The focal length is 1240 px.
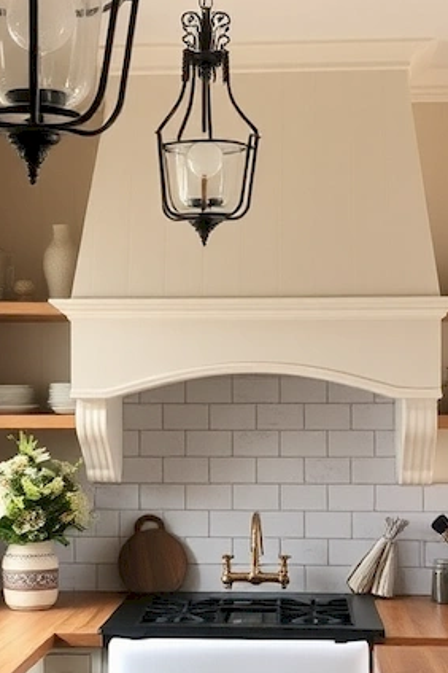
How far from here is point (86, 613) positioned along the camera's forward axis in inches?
160

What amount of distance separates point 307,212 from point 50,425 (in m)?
1.15

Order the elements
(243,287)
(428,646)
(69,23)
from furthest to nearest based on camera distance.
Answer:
(243,287) > (428,646) > (69,23)

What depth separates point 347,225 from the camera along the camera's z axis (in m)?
4.19

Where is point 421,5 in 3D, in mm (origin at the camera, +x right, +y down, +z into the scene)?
(620, -1034, 4005)

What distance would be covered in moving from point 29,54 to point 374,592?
10.8ft

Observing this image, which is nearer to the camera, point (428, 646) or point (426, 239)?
point (428, 646)

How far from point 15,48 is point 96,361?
284 cm

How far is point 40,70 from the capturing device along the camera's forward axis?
4.55ft

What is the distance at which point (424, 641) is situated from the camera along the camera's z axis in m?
3.64

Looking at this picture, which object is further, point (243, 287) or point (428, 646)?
point (243, 287)

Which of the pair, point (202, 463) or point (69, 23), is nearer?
point (69, 23)

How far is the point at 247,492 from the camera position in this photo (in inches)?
178

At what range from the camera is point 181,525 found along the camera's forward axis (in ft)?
14.9

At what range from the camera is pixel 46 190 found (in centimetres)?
469

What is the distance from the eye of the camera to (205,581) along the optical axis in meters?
4.51

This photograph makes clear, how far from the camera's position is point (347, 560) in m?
4.50

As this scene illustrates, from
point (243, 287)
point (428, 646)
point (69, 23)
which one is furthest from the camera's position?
point (243, 287)

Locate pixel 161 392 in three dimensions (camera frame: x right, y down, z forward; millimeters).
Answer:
(-232, 206, 4582)

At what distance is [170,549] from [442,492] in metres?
1.01

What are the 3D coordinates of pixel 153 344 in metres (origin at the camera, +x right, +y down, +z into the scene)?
(-0.24, 0.03, 4.18)

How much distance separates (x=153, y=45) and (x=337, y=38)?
64 cm

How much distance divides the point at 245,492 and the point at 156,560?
16.2 inches
